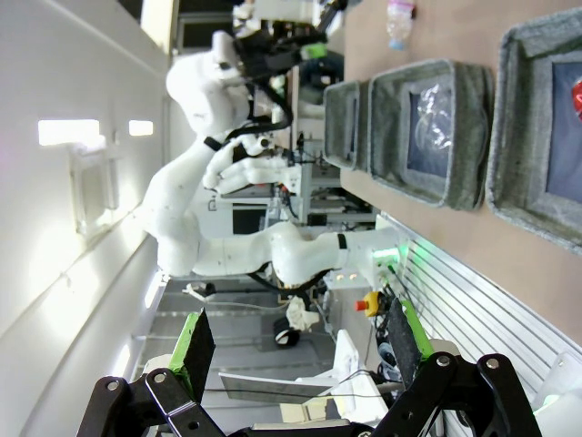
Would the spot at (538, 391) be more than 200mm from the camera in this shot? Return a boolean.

True

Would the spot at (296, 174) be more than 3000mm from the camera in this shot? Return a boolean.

False

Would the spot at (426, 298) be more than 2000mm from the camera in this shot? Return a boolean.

False

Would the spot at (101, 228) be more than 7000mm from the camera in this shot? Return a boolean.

False

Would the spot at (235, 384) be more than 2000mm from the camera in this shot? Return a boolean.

False

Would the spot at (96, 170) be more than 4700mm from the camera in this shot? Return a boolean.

False

